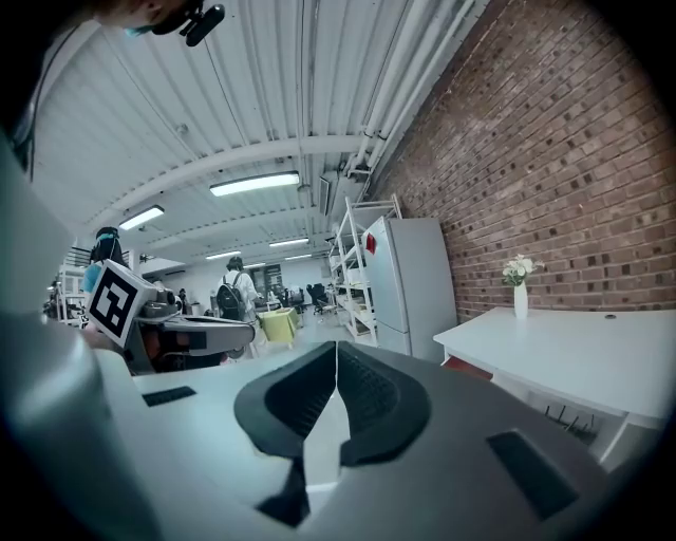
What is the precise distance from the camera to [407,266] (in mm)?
1091

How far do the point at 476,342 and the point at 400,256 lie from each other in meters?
0.708

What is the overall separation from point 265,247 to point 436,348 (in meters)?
4.602

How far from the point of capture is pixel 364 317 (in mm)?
1805

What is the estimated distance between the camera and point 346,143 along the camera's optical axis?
1700 millimetres

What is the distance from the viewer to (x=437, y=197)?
4.027ft

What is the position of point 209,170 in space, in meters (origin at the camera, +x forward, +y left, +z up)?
(1.456, 1.613, 1.176)

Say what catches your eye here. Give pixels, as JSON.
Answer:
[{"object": "desk", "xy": [570, 353]}]

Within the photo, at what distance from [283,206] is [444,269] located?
3.201 metres

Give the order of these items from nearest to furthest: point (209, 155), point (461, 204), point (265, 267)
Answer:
point (461, 204)
point (209, 155)
point (265, 267)

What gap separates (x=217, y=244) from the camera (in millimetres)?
3982

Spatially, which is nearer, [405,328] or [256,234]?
[405,328]

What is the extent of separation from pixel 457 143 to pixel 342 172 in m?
1.733

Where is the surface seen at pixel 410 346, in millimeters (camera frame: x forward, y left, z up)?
(1038, -497, -574)

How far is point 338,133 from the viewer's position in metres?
1.688

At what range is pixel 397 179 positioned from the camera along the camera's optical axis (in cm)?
175.3

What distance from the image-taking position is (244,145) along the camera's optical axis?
4.894ft

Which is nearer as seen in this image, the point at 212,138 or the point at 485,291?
the point at 485,291
